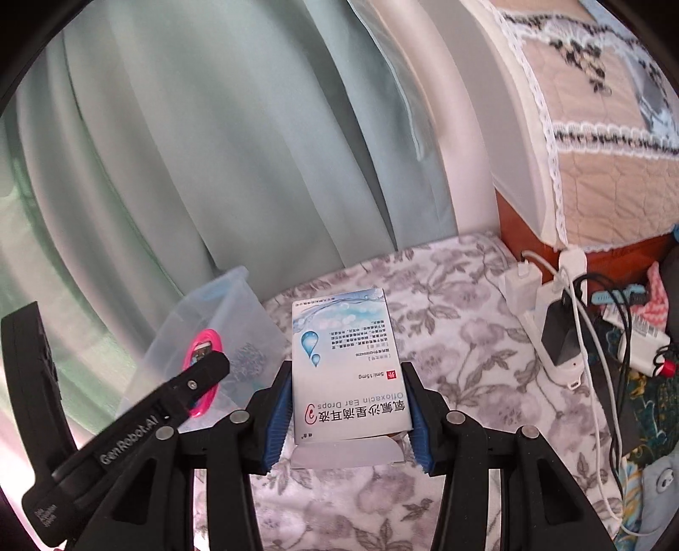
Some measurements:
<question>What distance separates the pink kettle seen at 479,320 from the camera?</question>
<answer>no pink kettle in view</answer>
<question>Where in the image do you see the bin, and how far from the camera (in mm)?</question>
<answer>221,313, 317 mm</answer>
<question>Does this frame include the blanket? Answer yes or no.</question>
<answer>yes</answer>
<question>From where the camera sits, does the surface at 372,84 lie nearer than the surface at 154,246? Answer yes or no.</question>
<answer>yes</answer>
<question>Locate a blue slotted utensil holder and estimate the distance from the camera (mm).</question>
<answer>blue slotted utensil holder not visible</answer>
